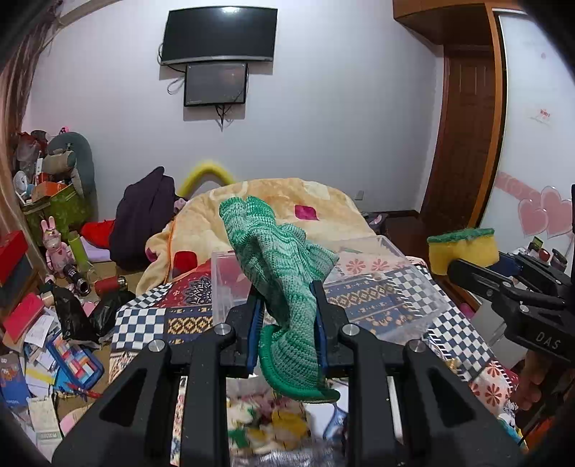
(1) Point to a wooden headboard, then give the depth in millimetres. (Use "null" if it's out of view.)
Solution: null
(2) The point at (x=272, y=305) is how far from the camera (millimetres)?
Solution: 101mm
(3) If I'm looking through this camera, how far away is the point at (x=105, y=267) (millimetres)?
Solution: 669mm
(4) How far off is the sponge from whoever took this picture (millimetres)? (Use "null" if it's out of view.)
Solution: 118mm
